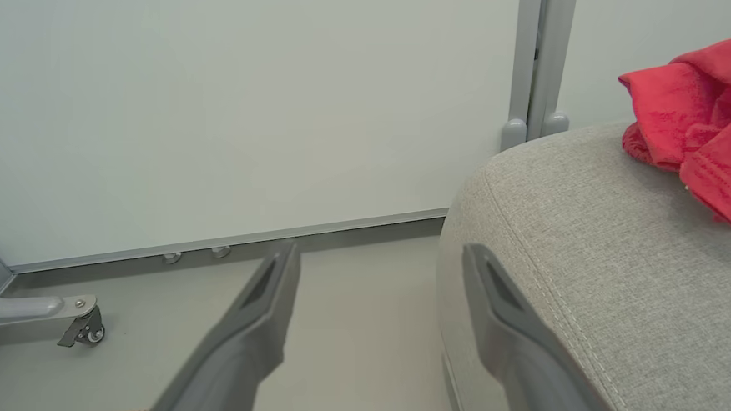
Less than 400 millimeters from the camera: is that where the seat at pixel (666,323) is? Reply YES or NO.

YES

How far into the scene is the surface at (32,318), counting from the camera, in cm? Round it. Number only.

64

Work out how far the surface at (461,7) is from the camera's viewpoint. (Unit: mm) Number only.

557

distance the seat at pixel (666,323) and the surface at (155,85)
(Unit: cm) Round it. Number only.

63

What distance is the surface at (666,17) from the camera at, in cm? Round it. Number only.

58

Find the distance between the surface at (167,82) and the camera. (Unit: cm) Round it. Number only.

58

